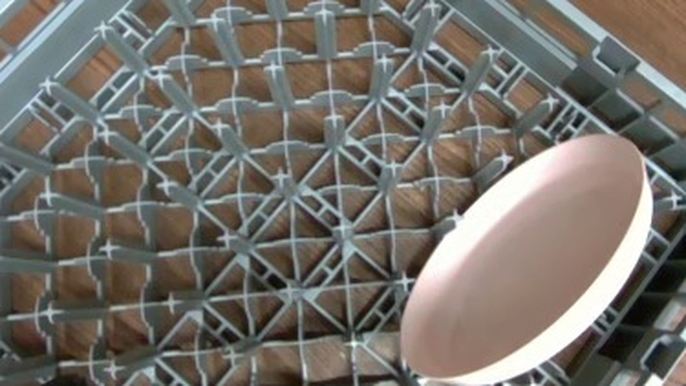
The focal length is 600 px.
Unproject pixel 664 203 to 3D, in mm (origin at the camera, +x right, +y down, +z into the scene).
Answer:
(260, 9, 462)

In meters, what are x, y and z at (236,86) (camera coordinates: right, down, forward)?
(-0.085, -0.086, 0.489)

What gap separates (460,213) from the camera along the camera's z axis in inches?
18.38

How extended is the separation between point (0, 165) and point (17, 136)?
0.027 meters

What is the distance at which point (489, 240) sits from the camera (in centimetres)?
42.3

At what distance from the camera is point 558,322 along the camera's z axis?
0.883ft

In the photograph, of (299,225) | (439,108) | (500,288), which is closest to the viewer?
(500,288)

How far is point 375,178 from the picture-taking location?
47.1 cm

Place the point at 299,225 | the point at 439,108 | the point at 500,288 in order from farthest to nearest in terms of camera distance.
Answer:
the point at 299,225
the point at 439,108
the point at 500,288

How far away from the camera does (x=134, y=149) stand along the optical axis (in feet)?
1.487

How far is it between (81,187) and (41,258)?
6.1 centimetres

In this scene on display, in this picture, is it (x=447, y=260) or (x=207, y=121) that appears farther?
(x=207, y=121)

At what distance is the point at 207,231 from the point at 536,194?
9.86 inches

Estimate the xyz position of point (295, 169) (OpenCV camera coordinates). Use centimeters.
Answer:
(-3.7, -1.9, 47.6)

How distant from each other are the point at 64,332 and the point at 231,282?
5.13 inches

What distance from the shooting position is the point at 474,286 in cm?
40.0

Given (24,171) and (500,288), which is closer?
(500,288)

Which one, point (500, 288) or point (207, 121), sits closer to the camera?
point (500, 288)

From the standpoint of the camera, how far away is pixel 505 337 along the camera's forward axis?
303 mm

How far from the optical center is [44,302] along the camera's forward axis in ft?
1.509

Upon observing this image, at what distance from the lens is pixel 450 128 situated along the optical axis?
482mm

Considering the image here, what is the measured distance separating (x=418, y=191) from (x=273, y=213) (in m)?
0.115

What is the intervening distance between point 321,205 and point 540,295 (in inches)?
8.01
